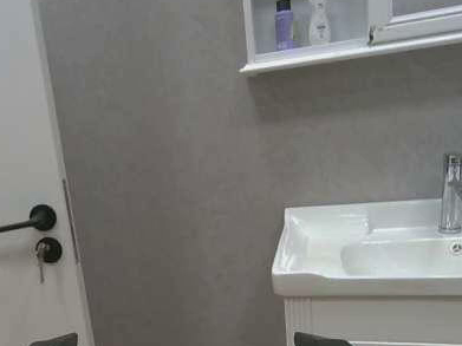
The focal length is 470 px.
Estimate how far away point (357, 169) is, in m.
1.211
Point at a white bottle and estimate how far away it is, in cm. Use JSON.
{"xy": [319, 33], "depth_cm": 108.7}
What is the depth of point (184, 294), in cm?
146.0
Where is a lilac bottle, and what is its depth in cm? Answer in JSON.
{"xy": [285, 17], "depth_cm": 111.1}
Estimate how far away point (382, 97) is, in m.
1.151
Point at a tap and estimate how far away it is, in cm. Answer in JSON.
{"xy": [456, 193], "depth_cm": 108.0}
